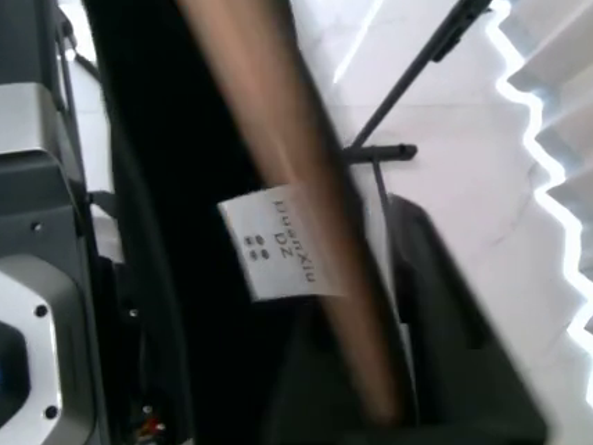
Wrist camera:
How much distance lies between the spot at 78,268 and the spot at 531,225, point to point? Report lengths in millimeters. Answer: ~1288mm
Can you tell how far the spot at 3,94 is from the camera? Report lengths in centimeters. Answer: ~30.7cm
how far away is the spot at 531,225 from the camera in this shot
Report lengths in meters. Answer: ~1.281m
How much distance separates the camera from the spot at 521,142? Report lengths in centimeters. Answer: ~135.6cm
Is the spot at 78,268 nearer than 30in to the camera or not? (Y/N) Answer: Y
